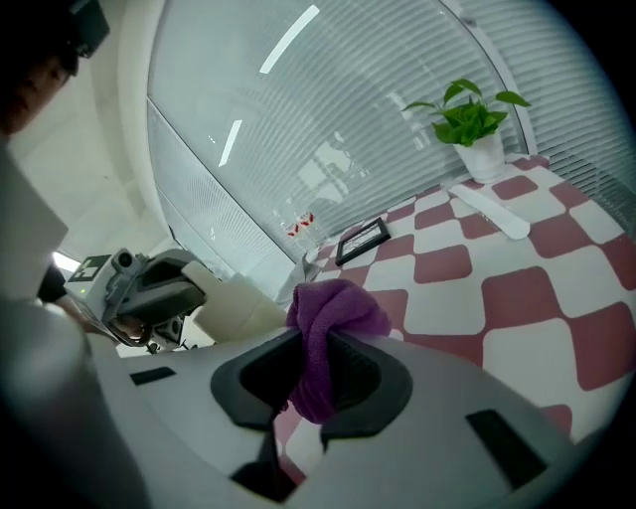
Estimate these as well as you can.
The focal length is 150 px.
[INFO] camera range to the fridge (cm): not in the image
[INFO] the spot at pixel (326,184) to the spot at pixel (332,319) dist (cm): 51
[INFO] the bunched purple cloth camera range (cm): 10
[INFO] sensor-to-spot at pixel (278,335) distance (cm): 9
